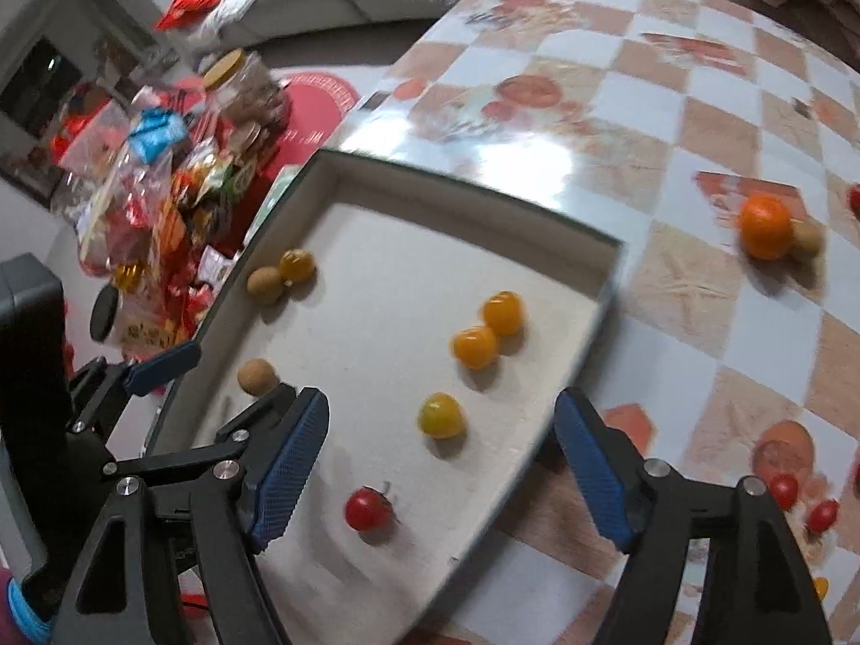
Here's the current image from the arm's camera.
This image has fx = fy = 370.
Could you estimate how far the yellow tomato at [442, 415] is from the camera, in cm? 16.6 cm
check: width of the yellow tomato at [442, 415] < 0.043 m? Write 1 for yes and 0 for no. 1
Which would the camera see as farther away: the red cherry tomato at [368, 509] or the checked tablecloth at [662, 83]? The checked tablecloth
